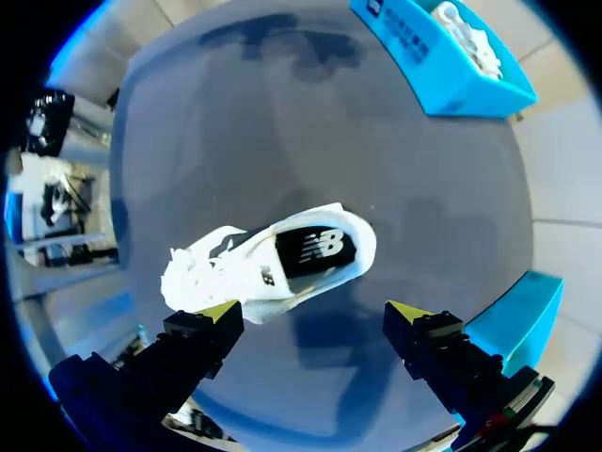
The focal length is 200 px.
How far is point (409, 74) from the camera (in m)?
0.236
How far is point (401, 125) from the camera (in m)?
0.257
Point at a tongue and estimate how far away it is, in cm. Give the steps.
Location: (268, 284)
Edges: (255, 248), (272, 299)
Size in the image = sqrt((272 - 255)^2 + (299 - 248)^2) = 54 px
Physical size: about 4.8 cm
Depth = focal length * physical size / size in the image = 200 * 4.8 / 54 = 17.8 cm
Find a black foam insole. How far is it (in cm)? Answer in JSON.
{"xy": [312, 250], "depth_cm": 22.7}
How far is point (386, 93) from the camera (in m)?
0.252
